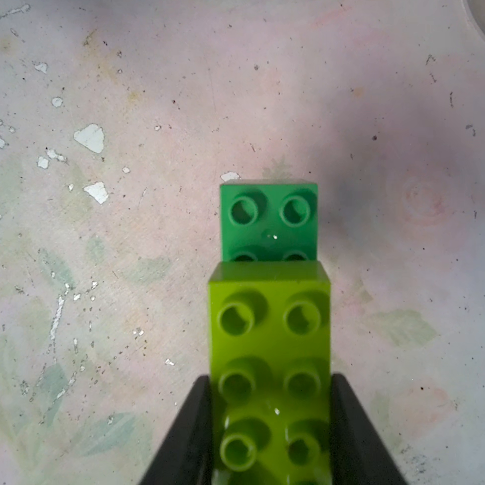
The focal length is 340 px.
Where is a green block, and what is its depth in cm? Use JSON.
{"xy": [270, 299], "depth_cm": 8.2}
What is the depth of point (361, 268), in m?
0.253
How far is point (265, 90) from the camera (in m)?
0.241
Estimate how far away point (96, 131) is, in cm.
23.9
